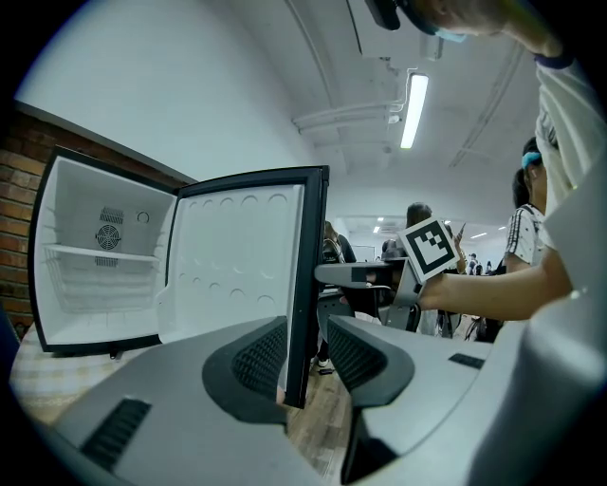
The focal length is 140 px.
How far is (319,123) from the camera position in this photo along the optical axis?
5.167ft

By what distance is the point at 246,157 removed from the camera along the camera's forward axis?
3.154ft

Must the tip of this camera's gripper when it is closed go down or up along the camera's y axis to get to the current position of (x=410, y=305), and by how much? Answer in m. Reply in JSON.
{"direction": "down", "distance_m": 0.022}

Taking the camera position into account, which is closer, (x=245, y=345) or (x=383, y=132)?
(x=245, y=345)

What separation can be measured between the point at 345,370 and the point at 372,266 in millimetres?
128

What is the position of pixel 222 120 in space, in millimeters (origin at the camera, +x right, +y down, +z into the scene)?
(-555, -827, 695)

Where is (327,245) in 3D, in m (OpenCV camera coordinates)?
(0.187, 0.011, 1.222)

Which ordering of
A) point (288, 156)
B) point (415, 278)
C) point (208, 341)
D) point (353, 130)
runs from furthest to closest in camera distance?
point (353, 130), point (288, 156), point (415, 278), point (208, 341)

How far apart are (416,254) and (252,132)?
1.371 m

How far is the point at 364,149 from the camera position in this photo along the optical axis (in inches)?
87.13

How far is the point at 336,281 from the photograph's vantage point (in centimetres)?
18.7

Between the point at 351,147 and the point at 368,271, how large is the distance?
110.44 inches

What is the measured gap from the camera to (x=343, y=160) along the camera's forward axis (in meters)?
2.606

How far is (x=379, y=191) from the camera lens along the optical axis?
2803 millimetres

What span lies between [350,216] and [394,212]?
0.954 meters

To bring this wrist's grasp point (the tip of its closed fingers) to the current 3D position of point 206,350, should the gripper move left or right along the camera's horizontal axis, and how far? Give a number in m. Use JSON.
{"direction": "left", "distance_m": 0.059}

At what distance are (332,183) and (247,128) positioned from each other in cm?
252.3

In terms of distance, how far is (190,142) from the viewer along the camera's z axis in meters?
0.555

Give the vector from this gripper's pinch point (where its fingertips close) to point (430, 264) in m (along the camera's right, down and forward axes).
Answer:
(0.129, -0.031, 0.019)

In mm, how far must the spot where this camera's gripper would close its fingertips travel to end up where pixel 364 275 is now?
95

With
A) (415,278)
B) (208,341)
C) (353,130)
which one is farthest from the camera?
(353,130)

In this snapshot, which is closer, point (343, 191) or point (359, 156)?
point (359, 156)

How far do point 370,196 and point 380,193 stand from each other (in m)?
0.243

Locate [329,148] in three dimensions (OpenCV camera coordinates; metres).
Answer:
(0.429, -1.737, 2.304)

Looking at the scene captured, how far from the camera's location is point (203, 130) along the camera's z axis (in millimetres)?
603

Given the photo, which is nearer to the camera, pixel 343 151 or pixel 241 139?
pixel 241 139

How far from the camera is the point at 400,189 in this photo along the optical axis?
2.637 metres
